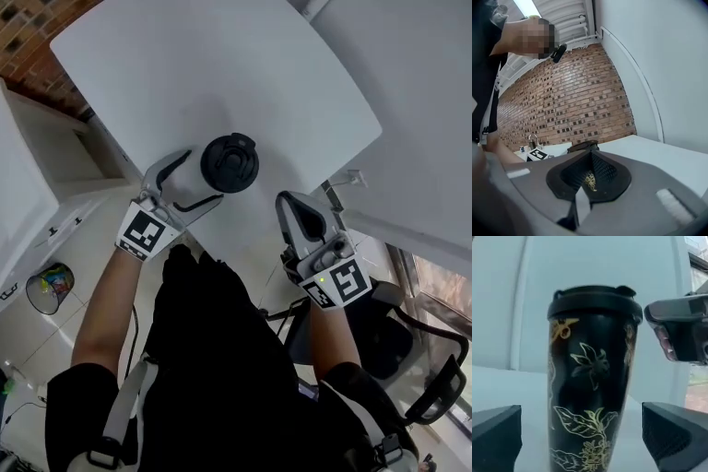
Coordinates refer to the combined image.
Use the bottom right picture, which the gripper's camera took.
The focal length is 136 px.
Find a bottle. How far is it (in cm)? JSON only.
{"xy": [591, 382], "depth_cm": 9.2}
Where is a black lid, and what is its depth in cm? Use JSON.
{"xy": [593, 299], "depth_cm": 8.7}
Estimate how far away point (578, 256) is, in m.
0.64
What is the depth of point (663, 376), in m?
0.68
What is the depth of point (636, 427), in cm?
21.7
